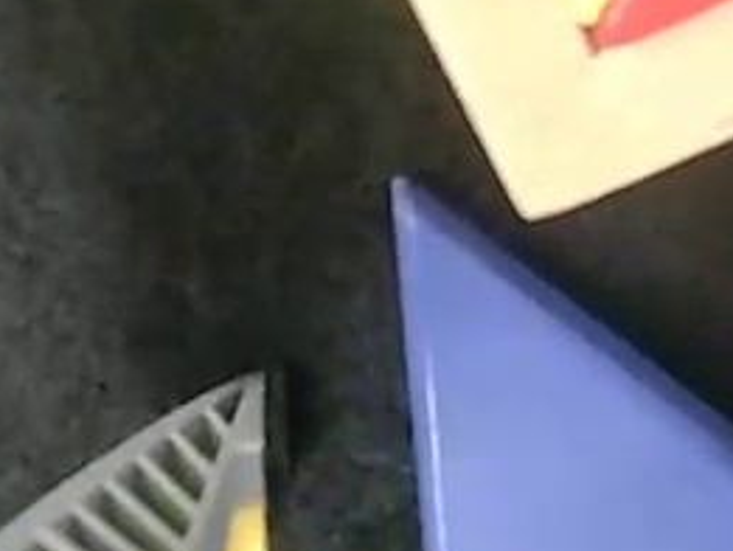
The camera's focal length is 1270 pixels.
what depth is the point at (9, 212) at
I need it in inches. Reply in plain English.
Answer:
The estimated depth of the point at (9, 212) from the camera is 4.1 in.
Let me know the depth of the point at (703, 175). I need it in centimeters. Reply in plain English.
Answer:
Along the camera's viewing axis, the point at (703, 175) is 10.5 cm out.
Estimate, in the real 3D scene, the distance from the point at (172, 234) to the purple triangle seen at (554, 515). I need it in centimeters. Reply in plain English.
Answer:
The straight-line distance between the point at (172, 234) and the purple triangle seen at (554, 515) is 4.2 cm.
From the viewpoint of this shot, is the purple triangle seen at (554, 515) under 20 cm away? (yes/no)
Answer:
Yes
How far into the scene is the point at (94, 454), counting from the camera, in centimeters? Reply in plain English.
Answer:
From where the picture was taken, the point at (94, 454) is about 11.8 cm away.
